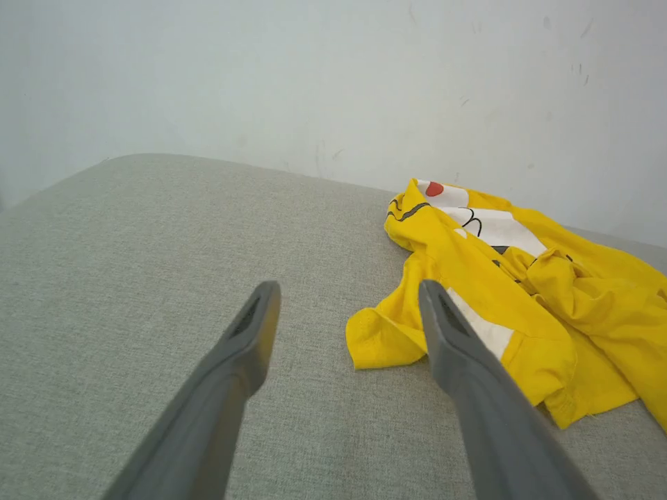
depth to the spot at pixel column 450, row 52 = 51.6 cm
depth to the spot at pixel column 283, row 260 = 30.1 cm
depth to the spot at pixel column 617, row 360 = 22.7 cm
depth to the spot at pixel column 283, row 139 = 63.5 cm
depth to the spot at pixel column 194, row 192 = 40.2 cm
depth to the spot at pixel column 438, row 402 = 20.9 cm
